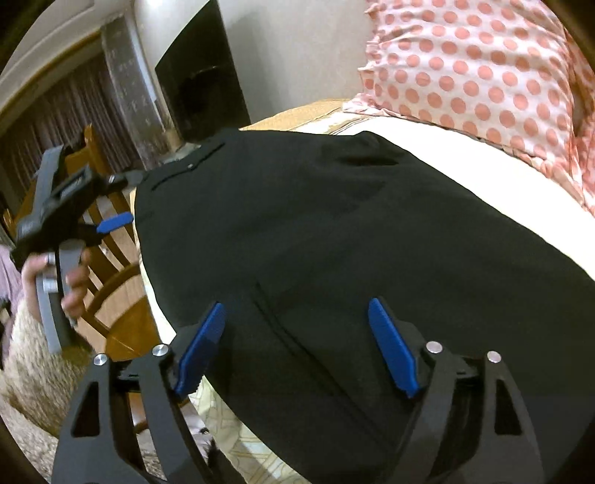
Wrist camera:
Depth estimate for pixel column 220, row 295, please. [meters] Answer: 0.143 m
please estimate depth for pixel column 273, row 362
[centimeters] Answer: 10.8 cm
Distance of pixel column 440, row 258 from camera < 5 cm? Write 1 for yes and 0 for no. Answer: 0
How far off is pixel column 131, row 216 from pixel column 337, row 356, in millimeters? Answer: 322 mm
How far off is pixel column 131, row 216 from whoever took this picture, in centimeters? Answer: 26.6 cm
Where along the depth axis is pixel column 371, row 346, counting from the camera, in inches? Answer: 4.1 in
